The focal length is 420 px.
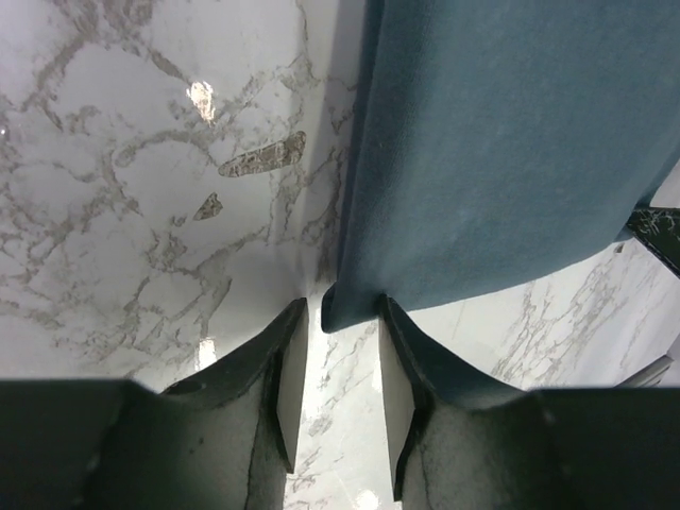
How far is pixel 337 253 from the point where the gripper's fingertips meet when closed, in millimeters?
20

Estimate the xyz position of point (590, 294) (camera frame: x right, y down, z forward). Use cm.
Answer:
(18.3, 2.9, 31.0)

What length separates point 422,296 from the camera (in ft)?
0.582

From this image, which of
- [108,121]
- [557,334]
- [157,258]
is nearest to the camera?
[108,121]

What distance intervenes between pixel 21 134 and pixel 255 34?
0.183 feet

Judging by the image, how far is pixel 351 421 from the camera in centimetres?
21.0

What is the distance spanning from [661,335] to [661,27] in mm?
477

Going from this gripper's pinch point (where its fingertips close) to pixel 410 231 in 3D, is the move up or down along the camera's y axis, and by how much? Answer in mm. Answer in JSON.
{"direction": "up", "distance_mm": 28}

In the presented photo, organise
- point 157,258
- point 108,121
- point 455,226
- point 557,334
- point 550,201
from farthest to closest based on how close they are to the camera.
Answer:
1. point 557,334
2. point 550,201
3. point 455,226
4. point 157,258
5. point 108,121

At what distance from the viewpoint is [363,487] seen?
254 millimetres

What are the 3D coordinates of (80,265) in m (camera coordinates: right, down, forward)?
(-0.067, 0.002, 0.104)

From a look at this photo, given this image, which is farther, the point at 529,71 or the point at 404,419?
the point at 529,71

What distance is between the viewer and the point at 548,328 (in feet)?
0.974

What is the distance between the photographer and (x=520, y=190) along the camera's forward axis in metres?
0.175

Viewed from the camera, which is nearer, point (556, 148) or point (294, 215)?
point (294, 215)

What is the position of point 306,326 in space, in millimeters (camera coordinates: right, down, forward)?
(-13, 22, 133)

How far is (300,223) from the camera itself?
135mm

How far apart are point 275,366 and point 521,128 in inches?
4.98

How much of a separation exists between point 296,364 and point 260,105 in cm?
6.8

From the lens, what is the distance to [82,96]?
8.8cm

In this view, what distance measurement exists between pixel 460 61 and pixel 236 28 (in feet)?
0.216

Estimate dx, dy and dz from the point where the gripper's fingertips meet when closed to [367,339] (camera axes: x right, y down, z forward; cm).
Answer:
(1.1, 1.8, 3.4)

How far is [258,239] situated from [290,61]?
0.052 metres

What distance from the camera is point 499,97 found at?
141mm

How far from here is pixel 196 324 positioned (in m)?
0.131

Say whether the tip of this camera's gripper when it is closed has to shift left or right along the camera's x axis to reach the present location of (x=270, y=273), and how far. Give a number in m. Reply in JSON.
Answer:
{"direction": "left", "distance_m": 0.023}

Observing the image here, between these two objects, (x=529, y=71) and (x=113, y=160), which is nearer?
(x=113, y=160)
